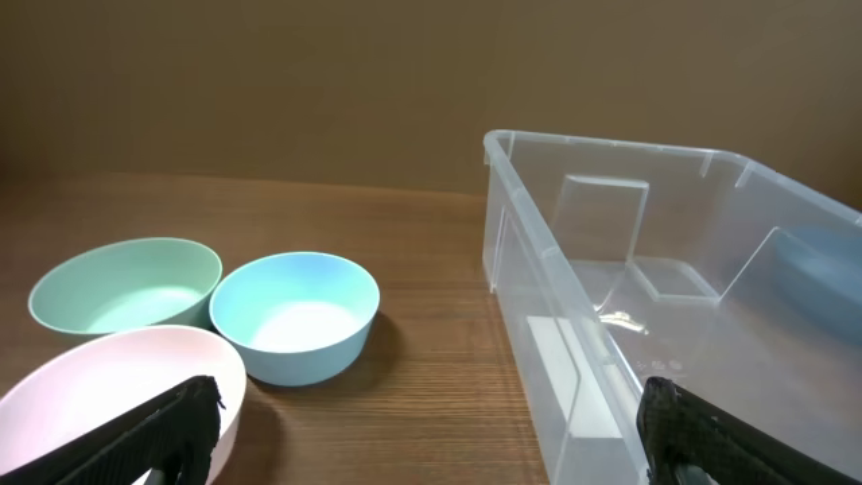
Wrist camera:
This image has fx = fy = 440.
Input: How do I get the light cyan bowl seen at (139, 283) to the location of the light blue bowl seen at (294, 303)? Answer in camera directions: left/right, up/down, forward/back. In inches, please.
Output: Right 5.2 inches, down 0.7 inches and forward 0.1 inches
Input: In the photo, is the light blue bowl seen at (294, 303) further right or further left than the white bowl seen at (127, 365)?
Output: Right
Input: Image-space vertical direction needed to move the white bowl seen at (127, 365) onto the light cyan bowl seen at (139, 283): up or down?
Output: Up
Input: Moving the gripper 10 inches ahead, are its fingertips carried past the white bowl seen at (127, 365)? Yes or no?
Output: Yes
